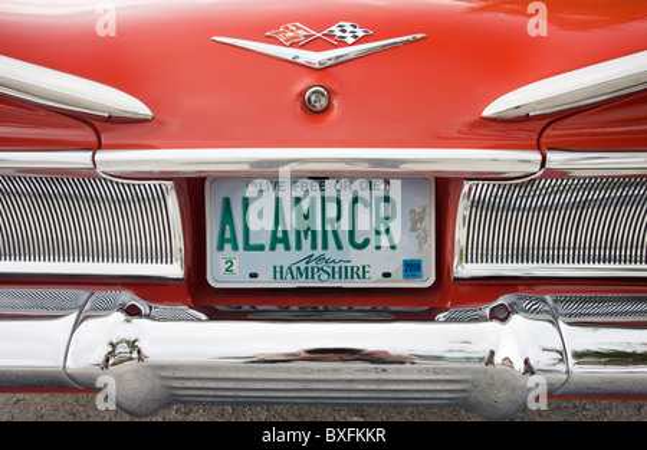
Give the 3D distance separating the point at (53, 206) and the license plate at (321, 233). I need it in centimeters. Format: JSON
Answer:
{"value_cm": 38.1}
depth from camera for the point at (53, 206)
I need it in centimeters. Format: JSON
Answer:
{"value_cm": 120.0}
Looking at this photo, what's the depth of the chevrolet crossed flags emblem at (318, 56)? I need it in centimeters. Format: JSON
Answer:
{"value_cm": 113.1}
